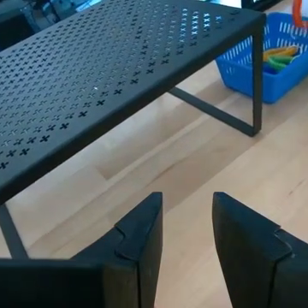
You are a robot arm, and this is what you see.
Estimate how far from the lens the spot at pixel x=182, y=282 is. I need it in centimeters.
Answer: 25.6cm
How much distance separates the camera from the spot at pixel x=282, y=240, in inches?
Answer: 2.6in
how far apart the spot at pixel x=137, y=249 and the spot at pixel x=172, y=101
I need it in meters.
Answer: 0.399m
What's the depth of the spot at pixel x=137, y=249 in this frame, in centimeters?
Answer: 6.2cm
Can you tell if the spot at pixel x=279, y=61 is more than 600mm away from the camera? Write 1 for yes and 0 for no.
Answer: 0
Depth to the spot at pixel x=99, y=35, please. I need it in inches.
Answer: 11.8in
